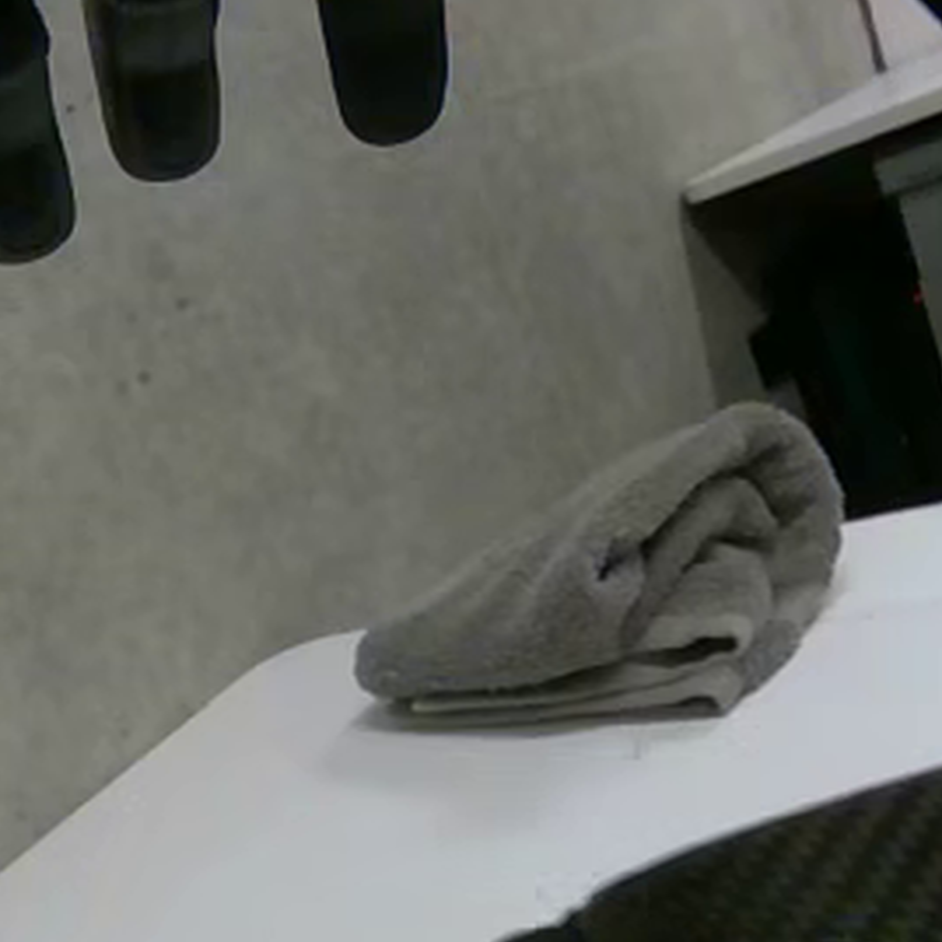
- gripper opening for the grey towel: 104mm.
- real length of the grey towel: 204mm.
